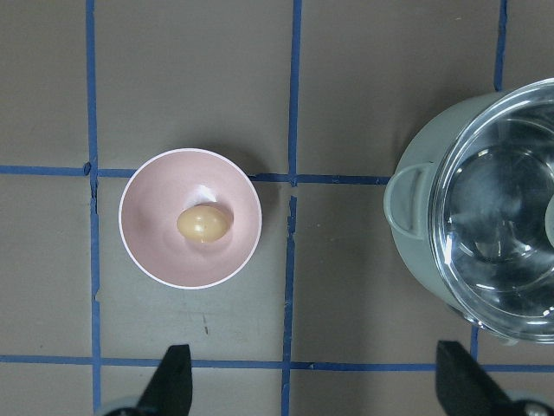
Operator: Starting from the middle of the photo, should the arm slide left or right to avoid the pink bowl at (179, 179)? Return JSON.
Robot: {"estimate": "right"}
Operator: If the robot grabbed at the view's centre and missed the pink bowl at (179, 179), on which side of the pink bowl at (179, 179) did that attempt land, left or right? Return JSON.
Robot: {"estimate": "right"}
